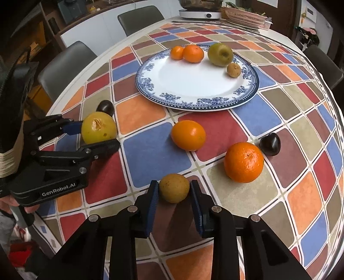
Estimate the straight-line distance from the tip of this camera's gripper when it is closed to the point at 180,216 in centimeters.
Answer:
3.3

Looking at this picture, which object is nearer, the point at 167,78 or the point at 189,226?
the point at 189,226

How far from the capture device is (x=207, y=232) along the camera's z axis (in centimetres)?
6.3

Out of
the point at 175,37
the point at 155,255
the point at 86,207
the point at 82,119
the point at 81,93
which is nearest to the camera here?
the point at 155,255

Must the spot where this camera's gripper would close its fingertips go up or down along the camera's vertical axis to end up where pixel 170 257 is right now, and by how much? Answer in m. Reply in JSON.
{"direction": "down", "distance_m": 0.074}

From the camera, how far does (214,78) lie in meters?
0.193

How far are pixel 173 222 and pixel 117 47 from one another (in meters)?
0.555

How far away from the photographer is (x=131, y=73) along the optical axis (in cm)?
23.7

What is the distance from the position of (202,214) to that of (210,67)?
23.9 cm

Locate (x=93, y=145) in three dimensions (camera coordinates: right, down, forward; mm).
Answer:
(-85, -4, 122)

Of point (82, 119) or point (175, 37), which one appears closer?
point (82, 119)

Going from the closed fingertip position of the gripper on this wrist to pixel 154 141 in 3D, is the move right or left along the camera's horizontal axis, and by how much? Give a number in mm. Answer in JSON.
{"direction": "left", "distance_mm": 25}

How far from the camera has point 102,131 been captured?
0.437 feet

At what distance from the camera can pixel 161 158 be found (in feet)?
0.488

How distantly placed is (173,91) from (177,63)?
96 mm

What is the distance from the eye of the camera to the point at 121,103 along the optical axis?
0.199m

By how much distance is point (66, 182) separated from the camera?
0.075 metres

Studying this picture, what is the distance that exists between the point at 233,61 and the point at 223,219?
0.275 metres

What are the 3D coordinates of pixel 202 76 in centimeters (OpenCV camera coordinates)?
(4.8, -12.2, 19.9)

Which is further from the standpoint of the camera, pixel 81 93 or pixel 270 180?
pixel 81 93

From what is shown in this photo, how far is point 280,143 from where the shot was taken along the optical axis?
0.381 feet

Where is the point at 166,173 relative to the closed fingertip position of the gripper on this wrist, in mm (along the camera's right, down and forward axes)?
(-9, -9, 11)

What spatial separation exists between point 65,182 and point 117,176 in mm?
74

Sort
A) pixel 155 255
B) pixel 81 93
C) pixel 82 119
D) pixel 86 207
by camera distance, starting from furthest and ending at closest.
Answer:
pixel 81 93, pixel 82 119, pixel 86 207, pixel 155 255

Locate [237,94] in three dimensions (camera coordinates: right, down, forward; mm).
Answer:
(91, -78, 163)

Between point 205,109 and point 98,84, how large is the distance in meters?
0.255

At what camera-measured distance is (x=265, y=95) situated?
17.1 centimetres
